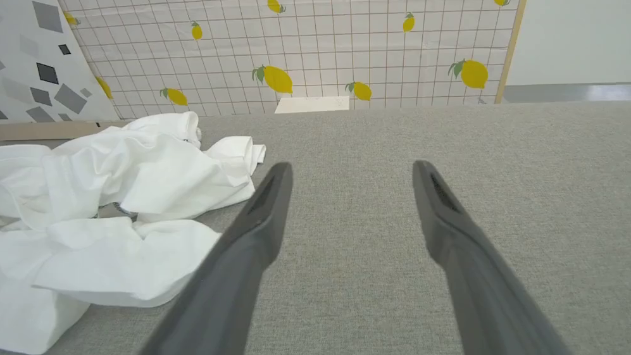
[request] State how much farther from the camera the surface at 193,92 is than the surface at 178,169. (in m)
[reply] 0.75 meters
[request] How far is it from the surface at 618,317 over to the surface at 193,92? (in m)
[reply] 1.08 meters
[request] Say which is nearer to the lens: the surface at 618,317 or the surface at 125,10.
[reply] The surface at 618,317
